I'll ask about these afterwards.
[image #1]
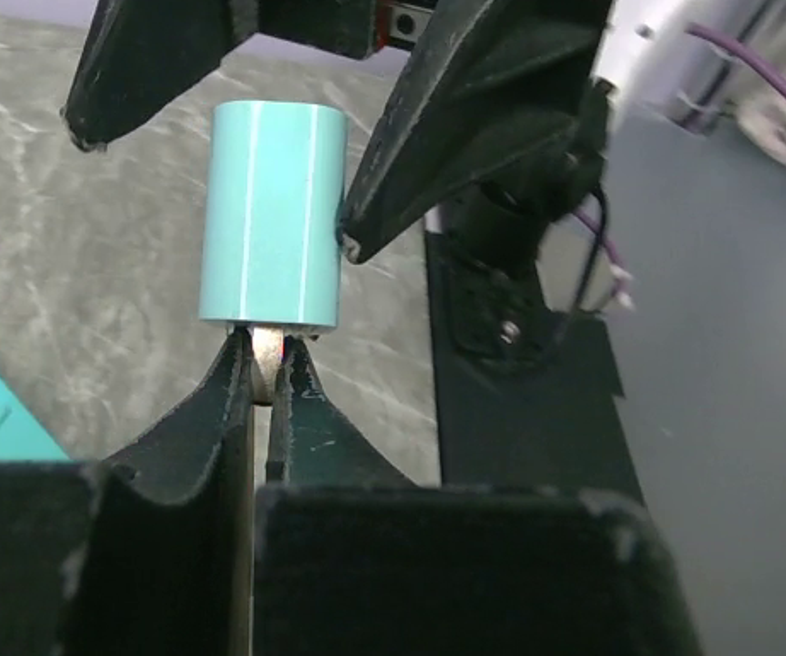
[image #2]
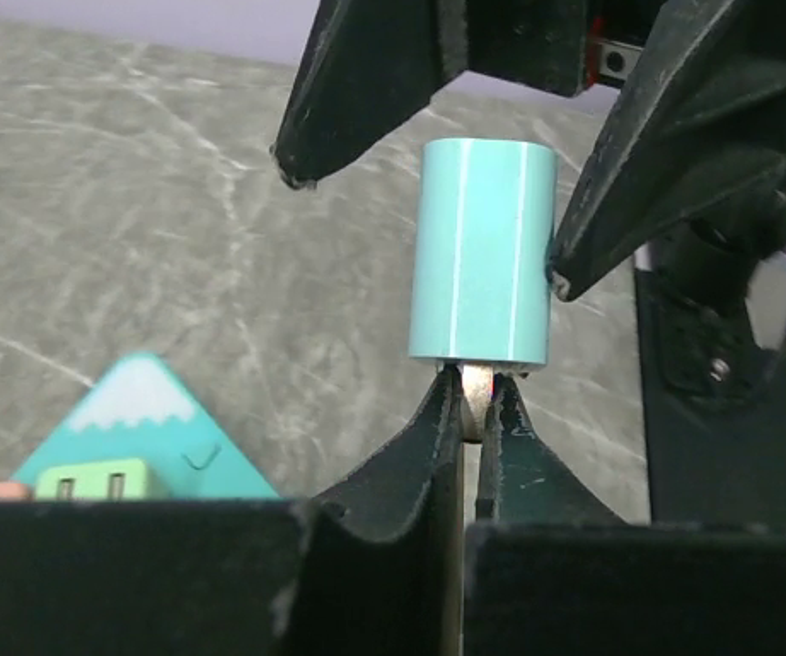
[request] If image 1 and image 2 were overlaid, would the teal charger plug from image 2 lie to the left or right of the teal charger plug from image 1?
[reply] Right
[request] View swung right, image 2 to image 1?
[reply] Yes
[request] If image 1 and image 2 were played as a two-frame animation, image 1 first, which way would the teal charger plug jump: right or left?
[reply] Right
